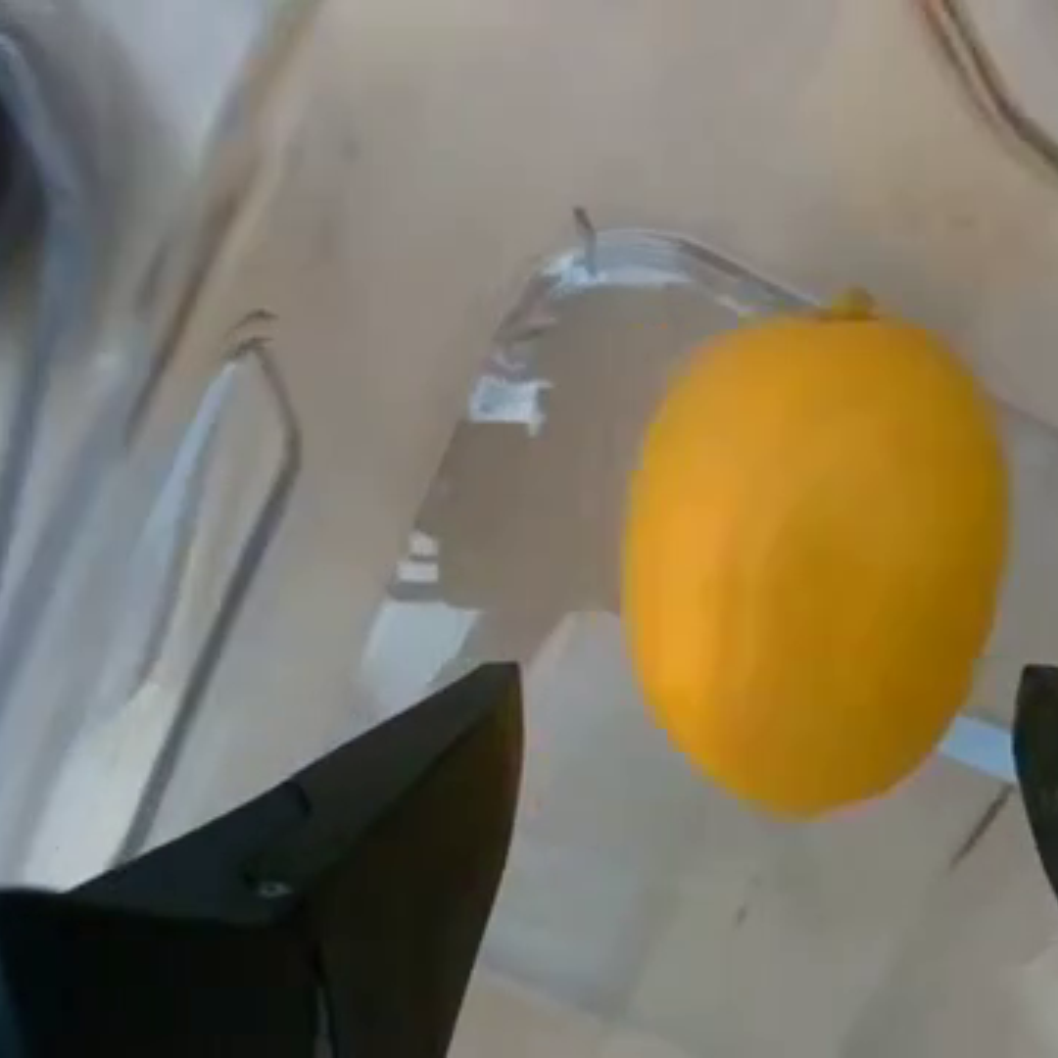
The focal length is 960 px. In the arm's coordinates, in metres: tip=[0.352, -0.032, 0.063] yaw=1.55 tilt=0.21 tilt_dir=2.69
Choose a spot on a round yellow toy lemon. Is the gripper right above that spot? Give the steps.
Round yellow toy lemon: pixel (821, 559)
Where the gripper would land: (704, 640)
Offset right in the image ≈ 0.017 m
Offset up in the image ≈ 0.012 m
Image right, in the arm's axes = (cos(yaw), sin(yaw)) = (cos(1.55), sin(1.55)) = (0.021, 1.000)
Image up, in the arm's axes = (-sin(yaw), cos(yaw)) = (-1.000, 0.021)
Move = offset right · image right + offset up · image up = 0.017 · (0.021, 1.000) + 0.012 · (-1.000, 0.021) = (-0.012, 0.017) m
New position = tip + move = (0.352, -0.032) + (-0.012, 0.017) = (0.340, -0.015) m
Length of the move = √((-0.012)² + 0.017²) = 0.021 m
Lined up (within 0.02 m)? 0.021 ≥ 0.02, so no
